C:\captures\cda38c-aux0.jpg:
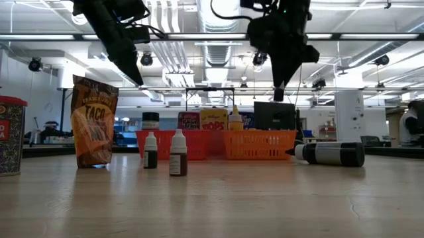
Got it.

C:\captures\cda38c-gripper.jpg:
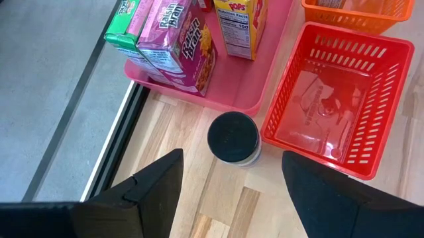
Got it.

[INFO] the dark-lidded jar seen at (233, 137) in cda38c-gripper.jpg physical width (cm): 4.5
